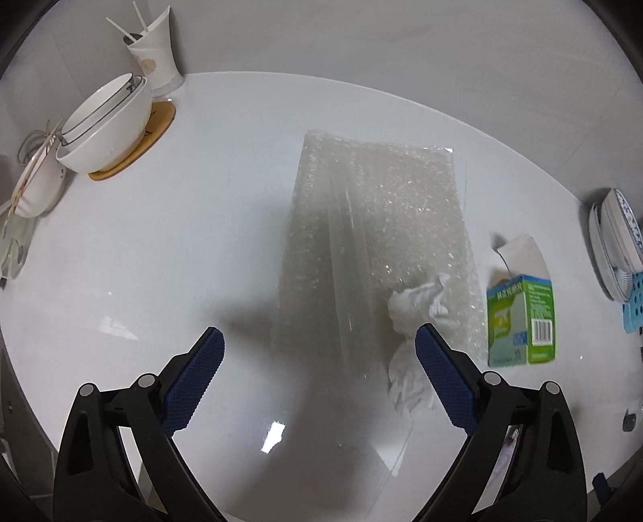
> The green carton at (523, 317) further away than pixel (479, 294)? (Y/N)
N
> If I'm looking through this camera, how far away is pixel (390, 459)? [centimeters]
14.5 centimetres
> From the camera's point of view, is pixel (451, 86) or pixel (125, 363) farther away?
pixel (451, 86)
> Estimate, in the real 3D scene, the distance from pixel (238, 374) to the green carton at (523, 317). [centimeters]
22.9 centimetres
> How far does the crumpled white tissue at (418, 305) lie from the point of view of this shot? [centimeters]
16.0 centimetres
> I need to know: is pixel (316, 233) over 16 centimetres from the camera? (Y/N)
Y
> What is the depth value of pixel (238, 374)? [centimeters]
17.1 centimetres
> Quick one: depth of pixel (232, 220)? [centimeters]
22.0 centimetres
